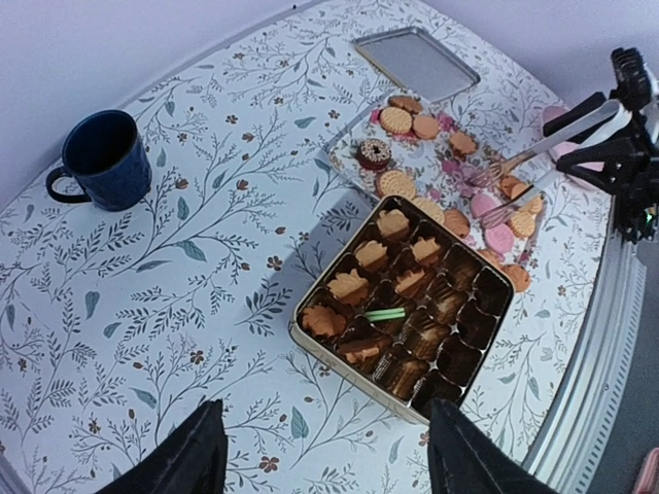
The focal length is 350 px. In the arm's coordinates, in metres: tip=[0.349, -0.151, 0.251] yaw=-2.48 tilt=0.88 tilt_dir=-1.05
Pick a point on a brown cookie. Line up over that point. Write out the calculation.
Brown cookie: at (456, 221)
Going straight down, the gripper lands at: (284, 399)
Error right in the picture ≈ 0.205 m
Error up in the picture ≈ 0.206 m
Picture right, in the arm's axes = (cos(yaw), sin(yaw)) = (cos(-2.48), sin(-2.48)) = (-0.789, -0.614)
Picture up, in the arm's axes = (-sin(yaw), cos(yaw)) = (0.614, -0.789)
Move = error right × picture right + error up × picture up = 0.205 × (-0.789, -0.614) + 0.206 × (0.614, -0.789) = (-0.035, -0.288) m
Goal = tip + move = (0.349, -0.151) + (-0.035, -0.288) = (0.314, -0.439) m
Length of the move = √((-0.035)² + (-0.288)²) = 0.290 m
Lined up to begin with (within 0.02 m)? 0.290 ≥ 0.02, so no
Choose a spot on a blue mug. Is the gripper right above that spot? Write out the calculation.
Blue mug: at (104, 154)
Going straight down, the gripper lands at: (284, 399)
Error right in the picture ≈ -0.232 m
Error up in the picture ≈ 0.246 m
Picture right, in the arm's axes = (cos(yaw), sin(yaw)) = (cos(-2.48), sin(-2.48)) = (-0.789, -0.614)
Picture up, in the arm's axes = (-sin(yaw), cos(yaw)) = (0.614, -0.789)
Move = error right × picture right + error up × picture up = -0.232 × (-0.789, -0.614) + 0.246 × (0.614, -0.789) = (0.334, -0.052) m
Goal = tip + move = (0.349, -0.151) + (0.334, -0.052) = (0.683, -0.203) m
Length of the move = √(0.334² + (-0.052)²) = 0.338 m
Lined up (within 0.02 m)? 0.338 ≥ 0.02, so no
